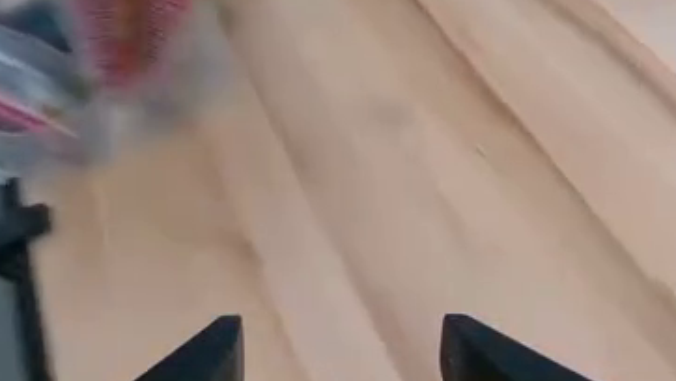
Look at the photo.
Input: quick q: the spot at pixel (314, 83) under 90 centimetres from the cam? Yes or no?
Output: Yes.
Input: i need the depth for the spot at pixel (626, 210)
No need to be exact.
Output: Around 34 centimetres.
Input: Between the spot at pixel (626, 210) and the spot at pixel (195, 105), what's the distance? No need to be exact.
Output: Around 30 centimetres.
